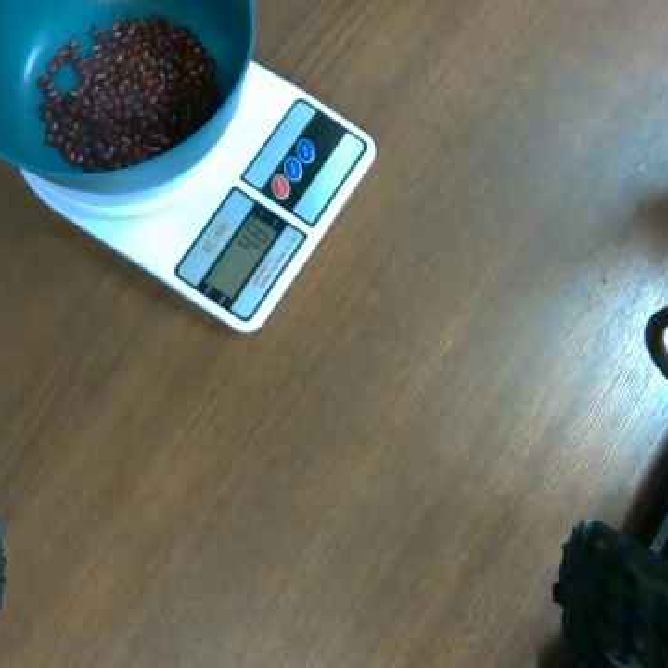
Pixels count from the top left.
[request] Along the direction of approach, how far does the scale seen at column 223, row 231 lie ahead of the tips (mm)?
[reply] Looks like 296 millimetres.
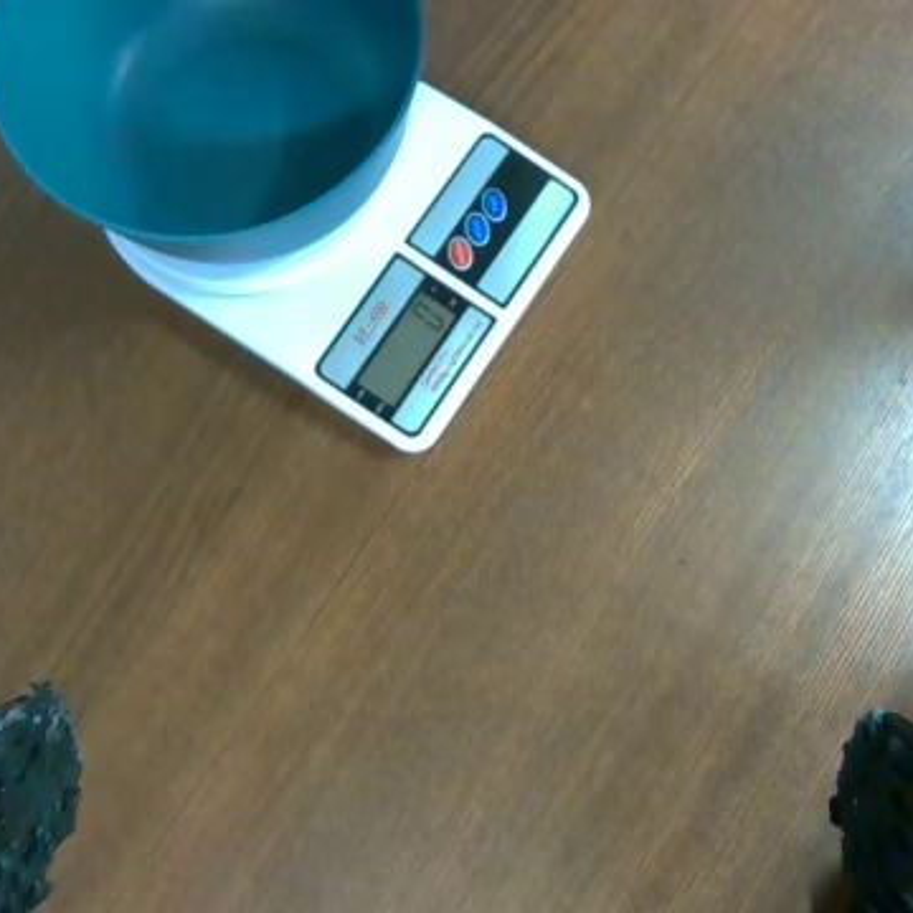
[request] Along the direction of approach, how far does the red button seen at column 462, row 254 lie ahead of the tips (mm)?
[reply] Looks like 314 millimetres.
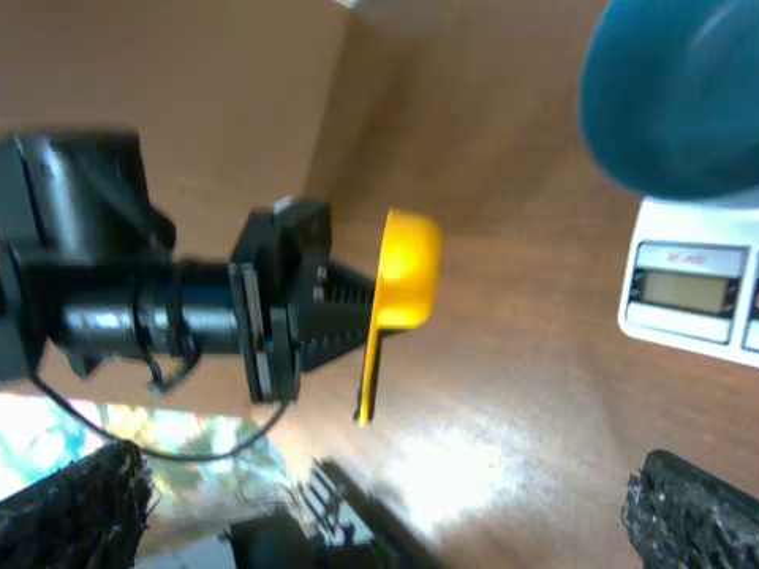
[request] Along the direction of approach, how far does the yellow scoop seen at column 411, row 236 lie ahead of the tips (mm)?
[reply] Looks like 185 millimetres.
